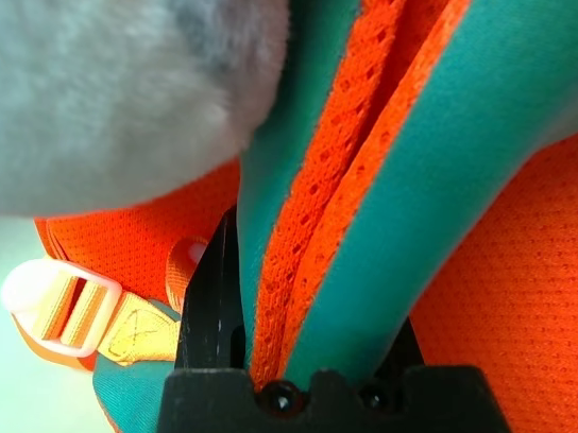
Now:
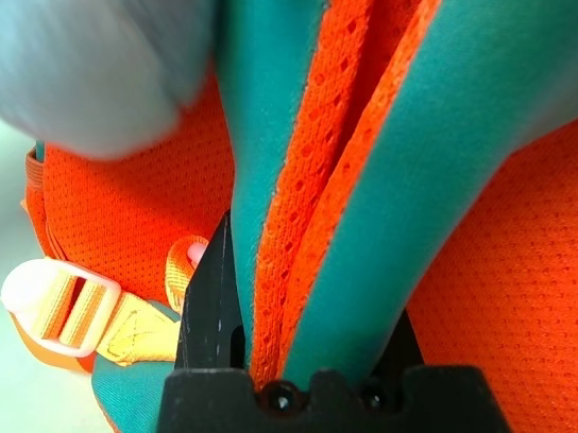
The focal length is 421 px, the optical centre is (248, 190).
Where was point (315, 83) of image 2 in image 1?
[340, 89]
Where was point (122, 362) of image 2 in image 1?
[123, 362]
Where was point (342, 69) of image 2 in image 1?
[368, 77]
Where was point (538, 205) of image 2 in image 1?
[550, 214]
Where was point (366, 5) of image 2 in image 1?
[396, 15]
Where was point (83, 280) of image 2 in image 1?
[84, 281]
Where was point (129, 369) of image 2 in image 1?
[129, 369]
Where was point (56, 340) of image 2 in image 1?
[57, 340]
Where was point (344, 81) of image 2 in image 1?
[368, 89]
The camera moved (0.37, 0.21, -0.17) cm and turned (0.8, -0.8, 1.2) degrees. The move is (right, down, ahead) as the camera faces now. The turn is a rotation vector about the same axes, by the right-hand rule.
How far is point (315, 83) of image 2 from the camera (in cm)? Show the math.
Same point in image 1: (340, 89)
Lens distortion: small
Corrected for the turn = (340, 89) rotated by (-0.8, 0.8, -1.2) degrees = (344, 93)
Parallax in x = 344 − 315 = 29 px
Pixels from centre = 344 − 248 = 96 px
Depth = (focal length × move right − pixels from centre × move ahead) ÷ parallax = (421 × 0.37 − 96 × (-0.17)) ÷ 29 = (155.77 − (-16.32)) ÷ 29 = 172.09 ÷ 29 = 5.9 cm
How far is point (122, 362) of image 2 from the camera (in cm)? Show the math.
Same point in image 1: (123, 362)
Lens distortion: small
Corrected for the turn = (123, 362) rotated by (-0.8, 0.8, -1.2) degrees = (132, 371)
Parallax in x = 132 − 122 = 10 px
Pixels from centre = 132 − 248 = -116 px
Depth = (focal length × move right − pixels from centre × move ahead) ÷ parallax = (421 × 0.37 − (-116) × (-0.17)) ÷ 10 = (155.77 − 19.72) ÷ 10 = 136.05 ÷ 10 = 13.6 cm
